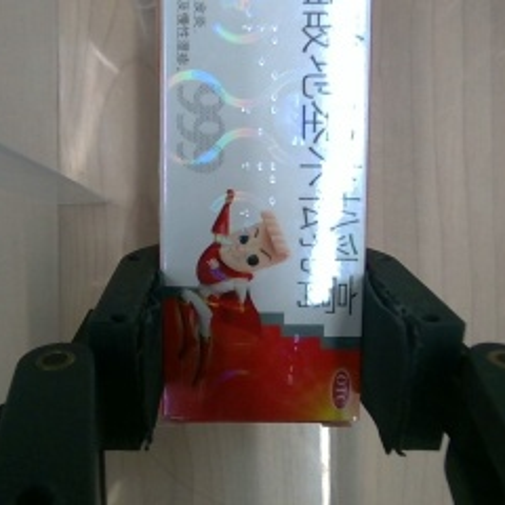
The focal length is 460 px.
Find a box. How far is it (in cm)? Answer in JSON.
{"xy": [264, 64], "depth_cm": 8.2}
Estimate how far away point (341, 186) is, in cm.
8.2
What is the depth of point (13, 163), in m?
0.144
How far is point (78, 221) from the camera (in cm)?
14.5
